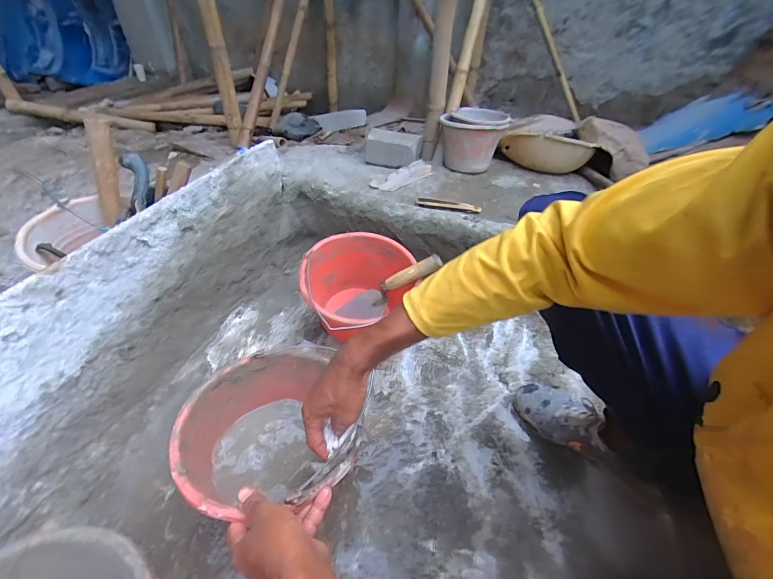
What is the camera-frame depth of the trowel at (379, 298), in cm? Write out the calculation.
Edge pixels: (342, 316), (441, 260)
Real span across the view ≈ 24.8 cm
Span in pixels = sqrt((441 - 342)^2 + (316 - 260)^2) = 114 px
Focal length ≈ 360 px
Distance from the camera = focal length * real span / span in pixels = 360 * 24.8 / 114 = 78.3 cm
